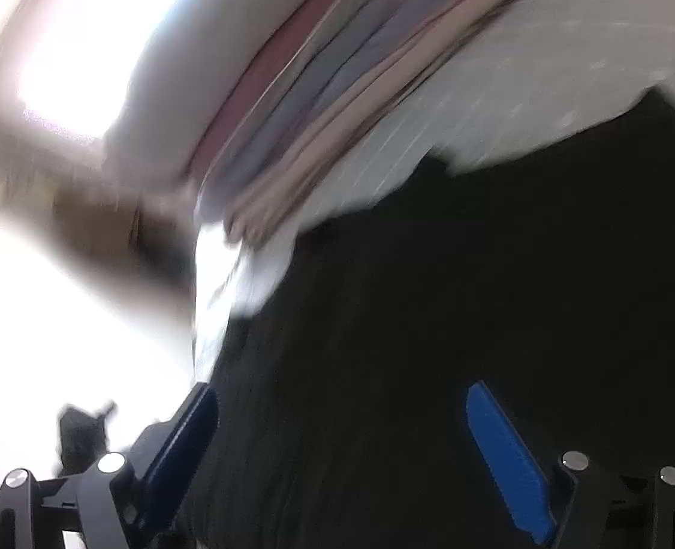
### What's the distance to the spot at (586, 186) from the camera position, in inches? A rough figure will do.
7 in

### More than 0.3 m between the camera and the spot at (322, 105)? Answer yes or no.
yes

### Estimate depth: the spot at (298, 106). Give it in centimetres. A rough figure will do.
61 cm

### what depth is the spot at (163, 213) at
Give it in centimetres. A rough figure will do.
218 cm

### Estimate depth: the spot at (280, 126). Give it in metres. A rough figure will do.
0.64 m

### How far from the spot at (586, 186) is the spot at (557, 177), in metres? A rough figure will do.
0.02 m

